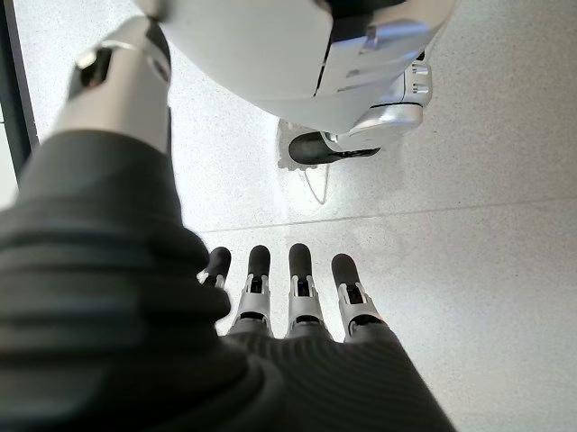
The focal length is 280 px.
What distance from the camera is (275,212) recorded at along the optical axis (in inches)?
25.70

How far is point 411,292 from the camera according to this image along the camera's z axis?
2.066ft

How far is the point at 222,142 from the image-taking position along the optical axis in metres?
0.649

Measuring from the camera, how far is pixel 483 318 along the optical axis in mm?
625

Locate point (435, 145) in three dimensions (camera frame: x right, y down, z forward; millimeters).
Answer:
(352, -117, 610)

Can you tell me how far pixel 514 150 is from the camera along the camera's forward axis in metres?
0.599

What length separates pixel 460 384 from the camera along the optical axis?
0.634 metres

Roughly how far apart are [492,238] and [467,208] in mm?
82

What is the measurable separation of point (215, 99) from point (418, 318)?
2.177ft

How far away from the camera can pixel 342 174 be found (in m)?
0.632

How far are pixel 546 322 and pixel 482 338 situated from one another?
0.137 m

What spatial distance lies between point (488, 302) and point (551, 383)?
0.749 feet

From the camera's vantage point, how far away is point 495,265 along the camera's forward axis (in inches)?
24.30

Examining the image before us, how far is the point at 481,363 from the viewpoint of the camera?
0.630 m

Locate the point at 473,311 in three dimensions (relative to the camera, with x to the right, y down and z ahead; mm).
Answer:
(439, 240, 625)

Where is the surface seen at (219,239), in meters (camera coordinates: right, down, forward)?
(-0.118, 0.093, 0.662)

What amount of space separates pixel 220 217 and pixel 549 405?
32.81 inches

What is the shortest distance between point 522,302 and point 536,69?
1.595ft
